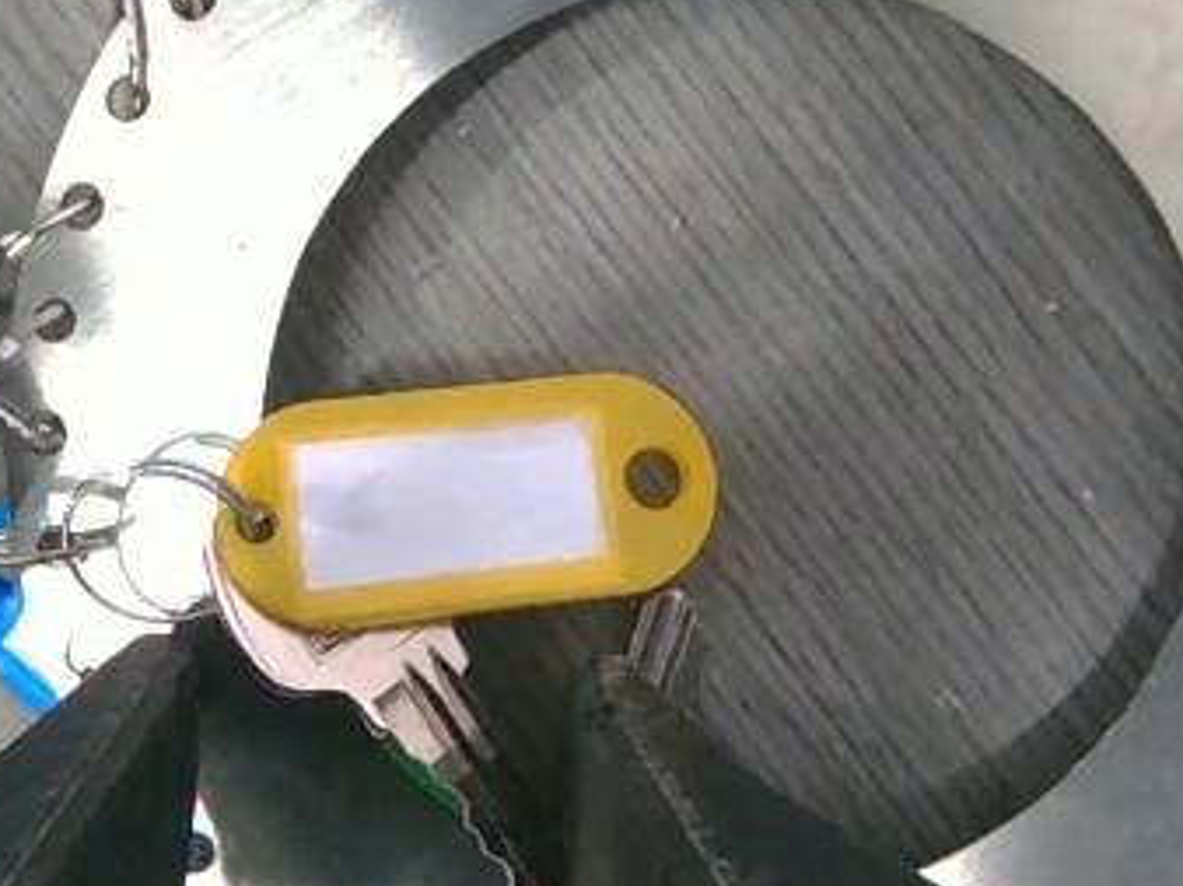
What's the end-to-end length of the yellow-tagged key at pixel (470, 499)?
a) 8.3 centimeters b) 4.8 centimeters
b

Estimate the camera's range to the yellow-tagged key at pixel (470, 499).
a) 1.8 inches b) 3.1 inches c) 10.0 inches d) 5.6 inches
d

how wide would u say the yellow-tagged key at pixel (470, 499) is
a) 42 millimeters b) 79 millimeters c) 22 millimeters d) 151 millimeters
c

